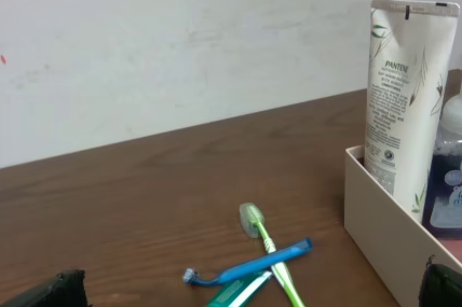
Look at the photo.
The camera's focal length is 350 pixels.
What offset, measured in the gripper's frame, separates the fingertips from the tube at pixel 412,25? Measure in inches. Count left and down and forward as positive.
(-4.2, -2.1, 6.7)
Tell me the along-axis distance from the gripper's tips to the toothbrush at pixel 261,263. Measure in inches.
6.7
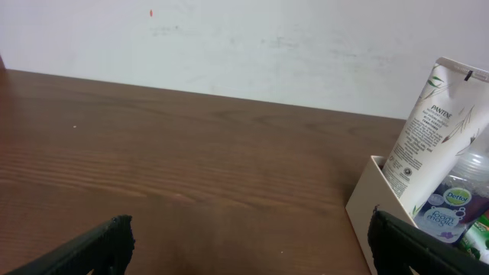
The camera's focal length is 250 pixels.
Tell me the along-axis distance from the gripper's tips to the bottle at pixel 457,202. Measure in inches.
5.4
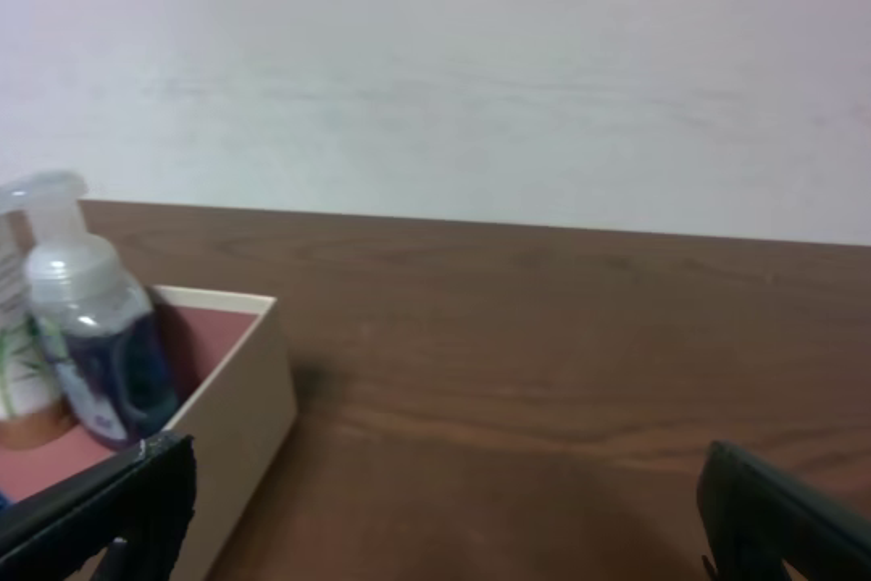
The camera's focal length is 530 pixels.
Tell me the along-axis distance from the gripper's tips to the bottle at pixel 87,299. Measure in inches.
6.5
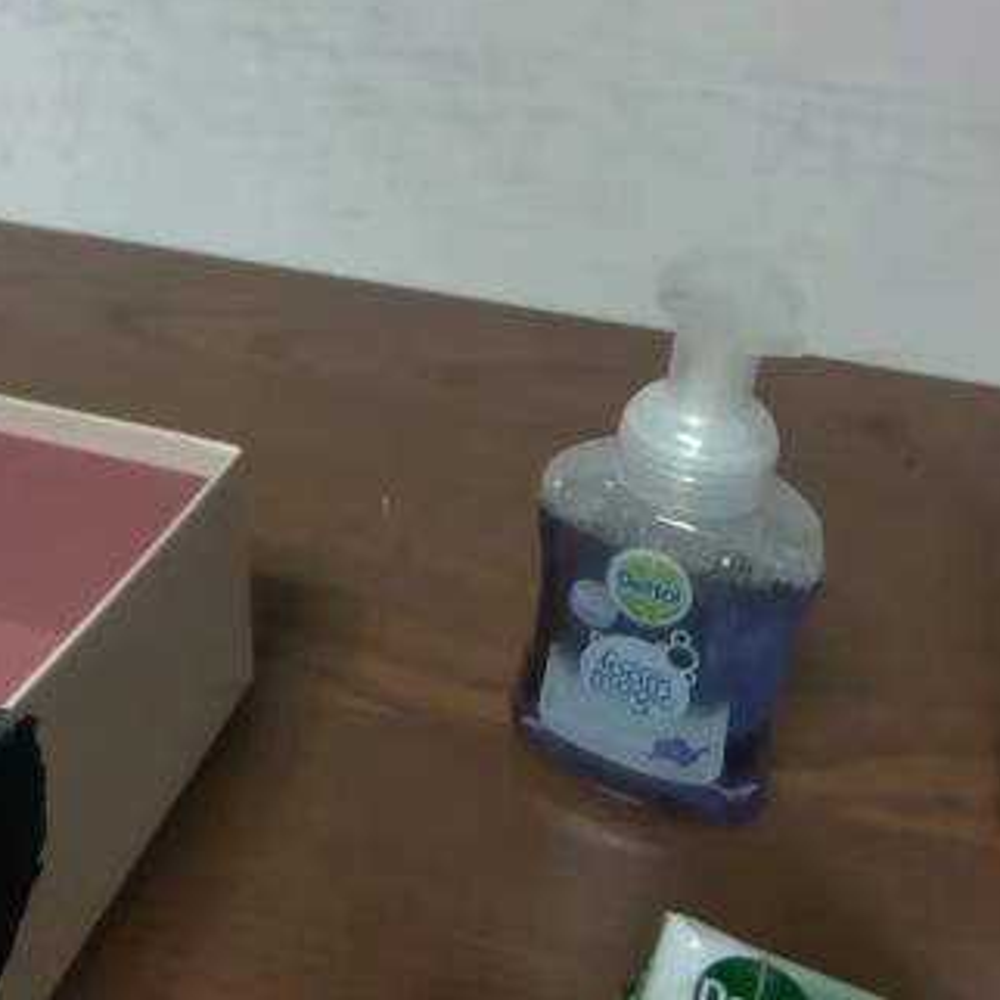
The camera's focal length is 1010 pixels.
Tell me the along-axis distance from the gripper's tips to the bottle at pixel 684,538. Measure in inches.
6.0
